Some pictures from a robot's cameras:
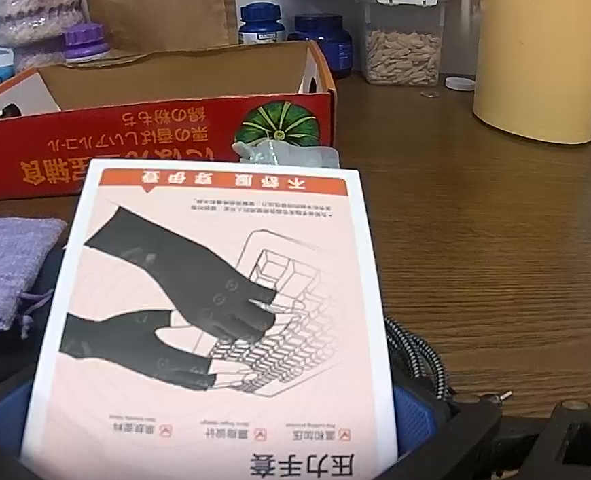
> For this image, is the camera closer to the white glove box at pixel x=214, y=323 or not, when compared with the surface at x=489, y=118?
Yes
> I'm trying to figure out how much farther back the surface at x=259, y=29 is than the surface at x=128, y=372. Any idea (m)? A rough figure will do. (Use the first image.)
0.51
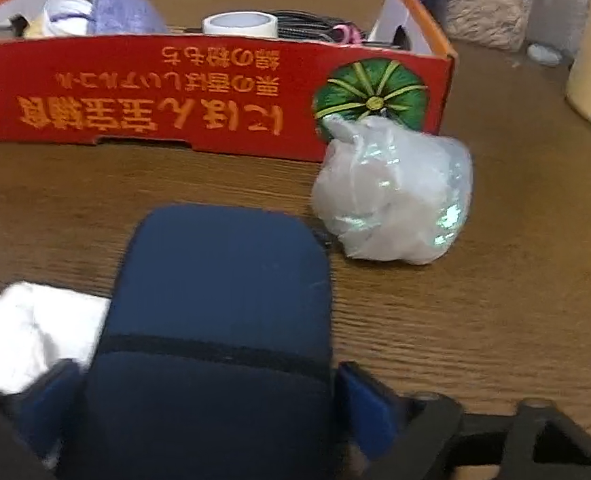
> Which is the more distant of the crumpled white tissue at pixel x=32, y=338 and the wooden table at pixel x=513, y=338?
wooden table
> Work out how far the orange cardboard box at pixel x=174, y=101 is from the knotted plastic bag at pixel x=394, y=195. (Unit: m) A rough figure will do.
0.13
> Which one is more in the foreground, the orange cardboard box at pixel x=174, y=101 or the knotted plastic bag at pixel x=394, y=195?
knotted plastic bag
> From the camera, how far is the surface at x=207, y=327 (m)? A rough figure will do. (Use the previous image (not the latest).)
0.12
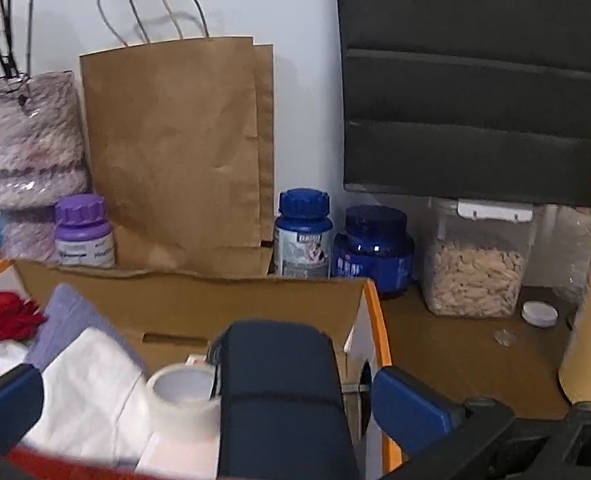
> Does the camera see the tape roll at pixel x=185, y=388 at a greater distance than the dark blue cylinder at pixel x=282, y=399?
Yes
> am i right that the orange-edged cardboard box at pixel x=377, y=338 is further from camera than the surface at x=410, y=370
No
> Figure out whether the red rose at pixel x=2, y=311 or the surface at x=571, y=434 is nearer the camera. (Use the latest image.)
surface at x=571, y=434
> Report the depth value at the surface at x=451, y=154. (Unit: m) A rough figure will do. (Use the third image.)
0.43
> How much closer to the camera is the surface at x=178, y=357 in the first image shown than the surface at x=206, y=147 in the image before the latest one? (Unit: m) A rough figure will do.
0.16
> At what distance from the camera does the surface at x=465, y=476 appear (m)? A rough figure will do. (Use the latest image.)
0.07
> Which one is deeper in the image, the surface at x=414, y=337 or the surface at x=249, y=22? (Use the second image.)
surface at x=249, y=22
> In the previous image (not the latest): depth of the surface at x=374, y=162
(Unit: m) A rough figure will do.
0.18
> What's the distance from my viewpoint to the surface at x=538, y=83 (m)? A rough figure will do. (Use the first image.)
0.42
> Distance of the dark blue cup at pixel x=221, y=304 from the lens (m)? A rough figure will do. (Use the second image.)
0.13
